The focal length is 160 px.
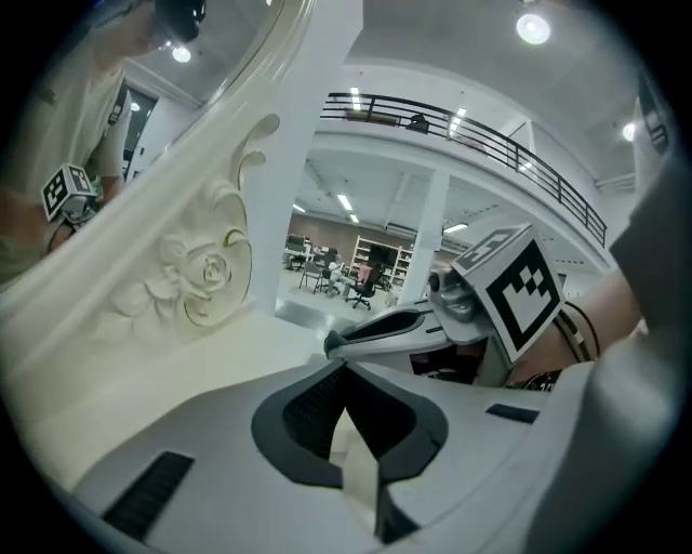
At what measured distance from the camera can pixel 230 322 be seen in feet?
0.739

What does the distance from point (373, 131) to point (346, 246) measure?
312.5cm

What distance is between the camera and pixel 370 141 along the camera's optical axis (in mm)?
1893

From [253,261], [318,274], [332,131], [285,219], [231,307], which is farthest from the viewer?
[318,274]

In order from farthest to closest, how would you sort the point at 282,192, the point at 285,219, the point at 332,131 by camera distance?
the point at 332,131
the point at 285,219
the point at 282,192

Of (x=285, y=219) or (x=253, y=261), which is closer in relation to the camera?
(x=253, y=261)

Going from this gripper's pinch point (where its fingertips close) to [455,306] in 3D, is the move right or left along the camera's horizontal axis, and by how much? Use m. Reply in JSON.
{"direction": "right", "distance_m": 0.074}

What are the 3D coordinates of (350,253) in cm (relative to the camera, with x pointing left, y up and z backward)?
(-15.4, 65.3, -469.0)

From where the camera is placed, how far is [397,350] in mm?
104

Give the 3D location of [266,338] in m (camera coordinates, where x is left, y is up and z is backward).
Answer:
(0.123, -0.096, -0.230)

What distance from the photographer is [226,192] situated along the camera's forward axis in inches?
6.04

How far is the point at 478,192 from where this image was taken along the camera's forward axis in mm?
1919

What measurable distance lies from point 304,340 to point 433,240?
221.9 centimetres

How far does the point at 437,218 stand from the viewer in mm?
1947

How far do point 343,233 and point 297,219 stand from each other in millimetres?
1515

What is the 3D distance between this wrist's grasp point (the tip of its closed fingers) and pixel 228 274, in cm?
18.5

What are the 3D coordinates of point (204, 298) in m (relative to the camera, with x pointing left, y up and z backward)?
(0.161, -0.025, -0.152)

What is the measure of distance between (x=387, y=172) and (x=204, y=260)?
3.083 metres

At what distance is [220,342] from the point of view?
0.602 feet

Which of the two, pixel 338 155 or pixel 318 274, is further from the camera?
pixel 318 274

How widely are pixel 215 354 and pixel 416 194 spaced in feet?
12.140

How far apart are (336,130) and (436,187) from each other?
163.0 cm

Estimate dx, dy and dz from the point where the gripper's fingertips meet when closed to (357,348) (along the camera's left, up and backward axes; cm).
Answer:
(-0.1, -0.5, -1.3)

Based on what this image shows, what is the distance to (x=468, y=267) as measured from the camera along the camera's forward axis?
10.3cm

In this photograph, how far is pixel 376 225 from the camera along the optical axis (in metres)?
4.622

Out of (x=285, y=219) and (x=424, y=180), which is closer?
(x=285, y=219)

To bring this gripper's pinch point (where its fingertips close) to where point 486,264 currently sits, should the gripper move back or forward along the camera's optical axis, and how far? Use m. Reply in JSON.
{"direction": "back", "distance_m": 0.022}
